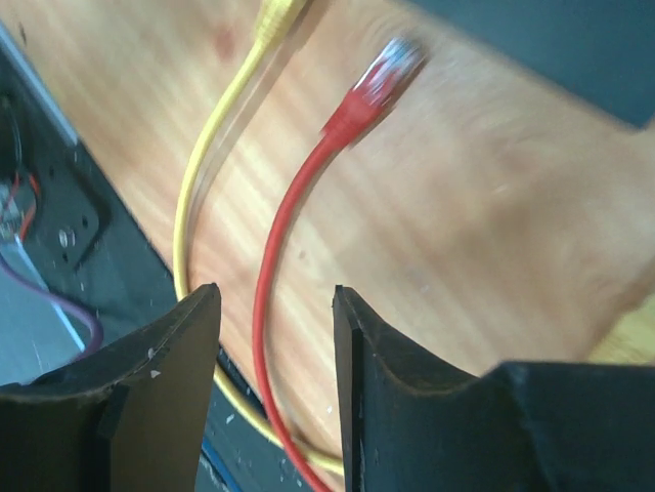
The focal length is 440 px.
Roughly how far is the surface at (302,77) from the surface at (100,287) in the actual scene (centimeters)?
19.9 cm
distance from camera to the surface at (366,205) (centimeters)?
17.8 cm
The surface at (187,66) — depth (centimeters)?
20.1 cm
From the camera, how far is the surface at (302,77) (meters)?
0.176 m
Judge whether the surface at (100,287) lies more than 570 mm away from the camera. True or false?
false
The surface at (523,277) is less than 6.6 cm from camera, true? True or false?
false
